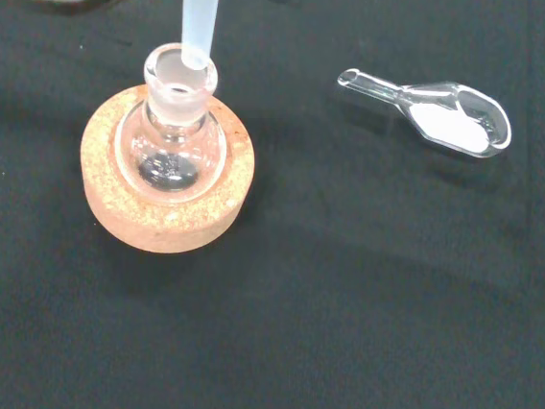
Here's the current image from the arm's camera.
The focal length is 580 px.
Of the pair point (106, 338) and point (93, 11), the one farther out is point (93, 11).
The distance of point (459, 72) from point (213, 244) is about 8in.
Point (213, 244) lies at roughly 12in from the camera.
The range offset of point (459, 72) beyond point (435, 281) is 3in.
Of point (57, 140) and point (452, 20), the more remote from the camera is point (452, 20).
